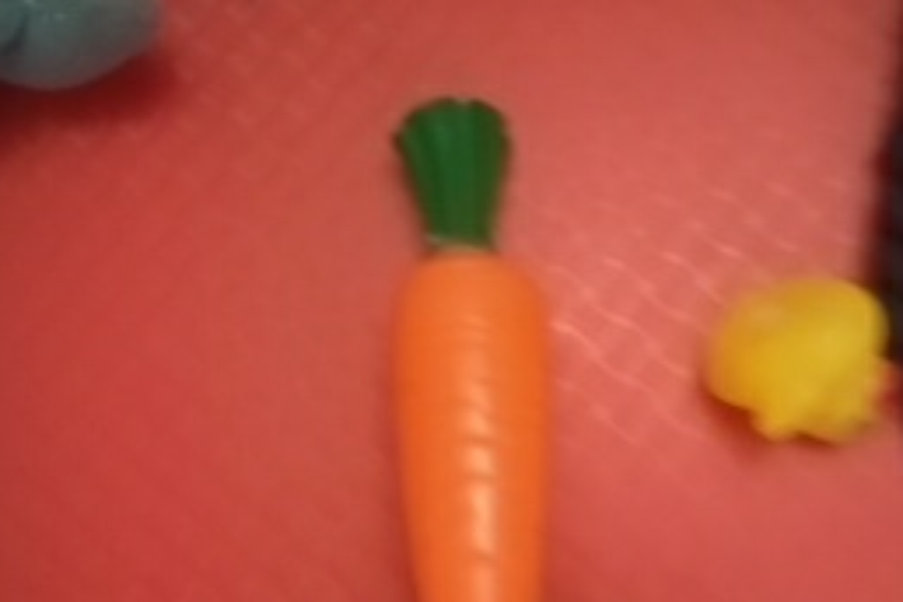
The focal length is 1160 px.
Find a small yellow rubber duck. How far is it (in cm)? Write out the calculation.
Position in the image: (799, 348)
Opposite edges: (709, 353), (884, 363)
Span in the image = √((884 − 709)² + (363 − 353)²) = 175 px
Physical span ≈ 3.1 cm
Depth = focal length × physical span / span in the image = 1160 × 3.1 / 175 = 20.5 cm
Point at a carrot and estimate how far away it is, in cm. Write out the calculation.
Position in the image: (474, 313)
Opposite edges: (400, 463), (544, 463)
Span in the image = 544 − 400 = 144 px
Physical span ≈ 2.4 cm
Depth = focal length × physical span / span in the image = 1160 × 2.4 / 144 = 19.3 cm
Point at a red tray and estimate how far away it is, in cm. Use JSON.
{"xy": [15, 505], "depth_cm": 22.2}
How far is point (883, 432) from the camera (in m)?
0.223
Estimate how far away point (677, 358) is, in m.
0.225
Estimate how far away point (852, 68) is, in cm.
23.2
